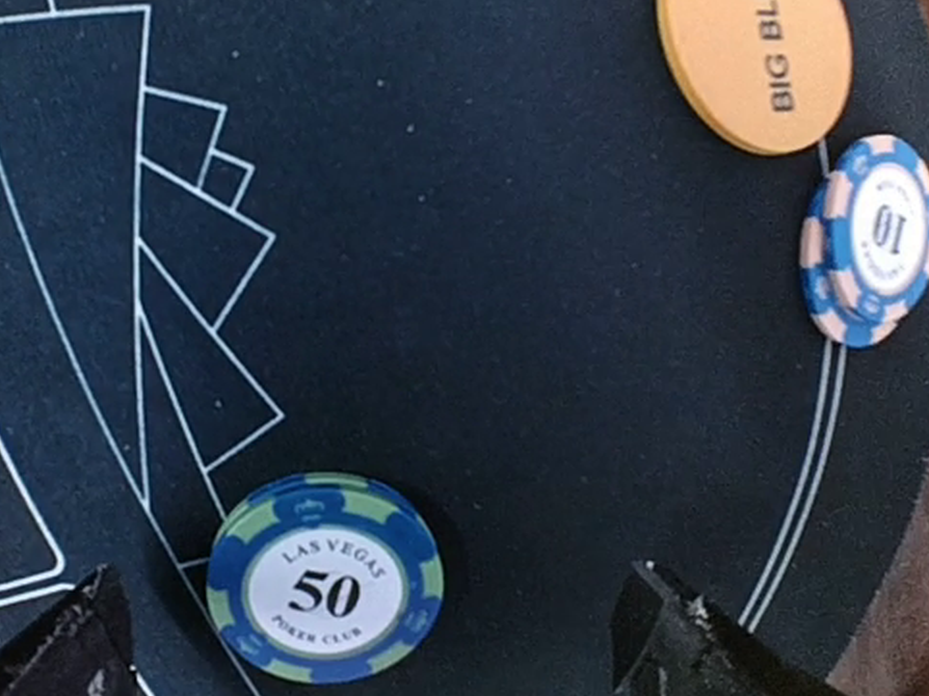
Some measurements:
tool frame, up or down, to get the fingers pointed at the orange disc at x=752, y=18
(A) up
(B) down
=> A
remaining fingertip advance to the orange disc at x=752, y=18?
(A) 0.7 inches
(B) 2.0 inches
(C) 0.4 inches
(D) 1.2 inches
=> B
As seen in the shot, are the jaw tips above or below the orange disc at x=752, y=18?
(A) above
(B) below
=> B
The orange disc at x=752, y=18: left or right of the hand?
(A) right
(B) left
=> A
